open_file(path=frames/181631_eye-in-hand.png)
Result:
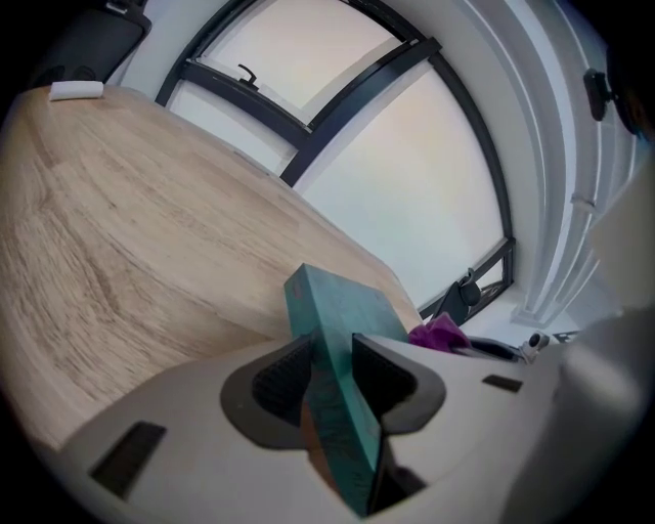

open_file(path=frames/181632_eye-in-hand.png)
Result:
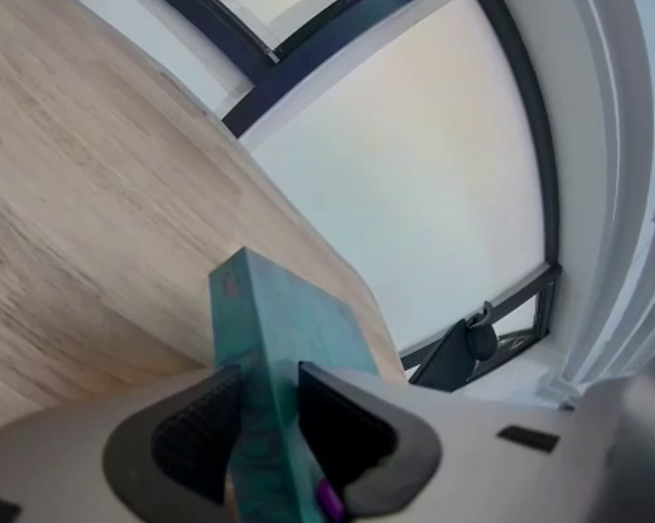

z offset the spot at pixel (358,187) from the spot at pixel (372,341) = 46.2 cm
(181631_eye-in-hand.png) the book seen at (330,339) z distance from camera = 10.2 cm
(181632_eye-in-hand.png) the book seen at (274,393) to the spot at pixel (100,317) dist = 8.0 cm
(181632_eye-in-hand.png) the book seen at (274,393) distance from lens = 9.2 cm
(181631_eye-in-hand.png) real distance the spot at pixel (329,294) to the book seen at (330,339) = 3.6 cm
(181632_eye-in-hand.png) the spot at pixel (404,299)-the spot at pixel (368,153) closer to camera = the spot at pixel (368,153)
